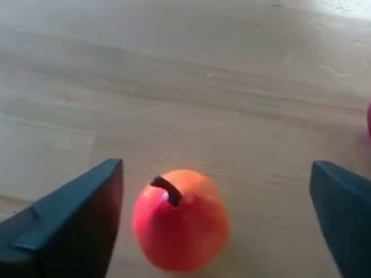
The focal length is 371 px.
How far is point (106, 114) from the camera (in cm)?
15.6
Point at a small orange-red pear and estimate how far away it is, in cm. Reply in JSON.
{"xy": [178, 220], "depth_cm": 11.0}
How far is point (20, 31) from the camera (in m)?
0.174
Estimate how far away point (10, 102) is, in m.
0.156
